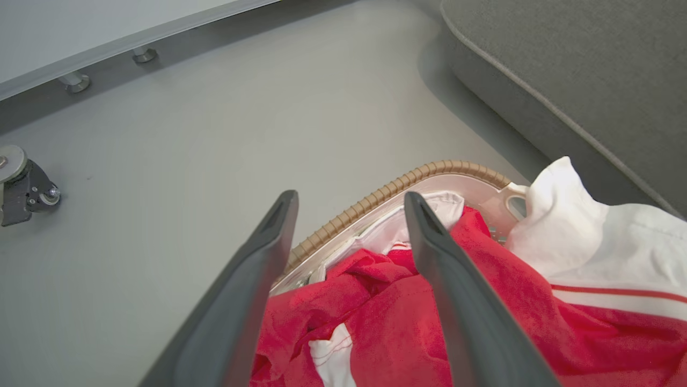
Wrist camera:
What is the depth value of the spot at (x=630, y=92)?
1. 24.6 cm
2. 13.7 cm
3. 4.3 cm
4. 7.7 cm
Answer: 1
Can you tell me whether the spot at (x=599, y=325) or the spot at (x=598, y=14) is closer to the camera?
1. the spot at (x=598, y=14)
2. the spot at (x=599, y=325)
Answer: 2
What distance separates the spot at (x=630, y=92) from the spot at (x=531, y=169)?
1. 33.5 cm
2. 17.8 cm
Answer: 2
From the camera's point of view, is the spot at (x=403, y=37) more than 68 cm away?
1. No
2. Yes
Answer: 1
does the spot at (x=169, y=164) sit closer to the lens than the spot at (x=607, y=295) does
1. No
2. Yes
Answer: 1
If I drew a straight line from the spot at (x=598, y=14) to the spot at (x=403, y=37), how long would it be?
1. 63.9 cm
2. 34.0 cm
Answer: 2
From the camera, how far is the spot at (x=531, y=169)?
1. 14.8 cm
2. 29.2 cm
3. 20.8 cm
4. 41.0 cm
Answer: 4
